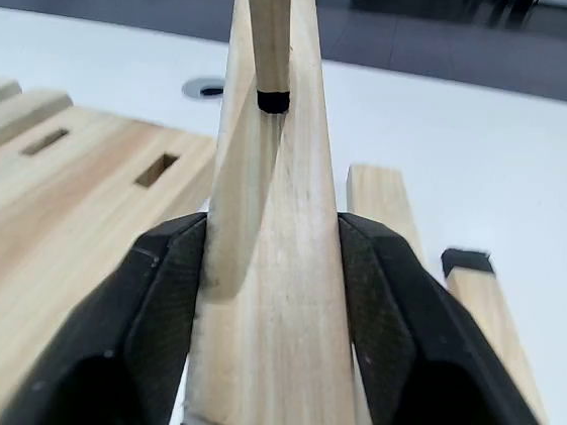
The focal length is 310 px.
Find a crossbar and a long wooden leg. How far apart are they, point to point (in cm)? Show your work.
Crossbar: at (268, 11), depth ~ 8.8 cm
Long wooden leg: at (287, 193), depth ~ 10.3 cm
Offset across the image ~ 5.2 cm
Depth offset = 10.3 - 8.8 = 1.5 cm
Distance = sqrt(offset across the image**2 + depth offset**2) = sqrt(5.2**2 + 1.5**2) = 5.4 cm
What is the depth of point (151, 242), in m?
0.074
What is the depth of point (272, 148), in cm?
11.3
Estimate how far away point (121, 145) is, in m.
0.213
